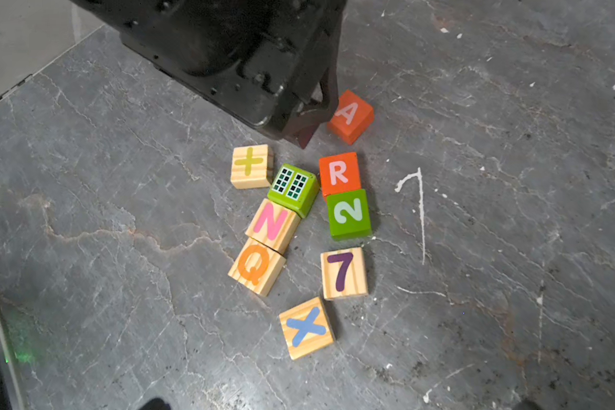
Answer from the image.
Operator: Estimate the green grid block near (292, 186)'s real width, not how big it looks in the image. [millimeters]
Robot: The green grid block near (292, 186) is approximately 33 mm in width.
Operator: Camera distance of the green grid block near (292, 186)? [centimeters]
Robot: In this image, the depth of the green grid block near (292, 186) is roughly 26.2 cm.
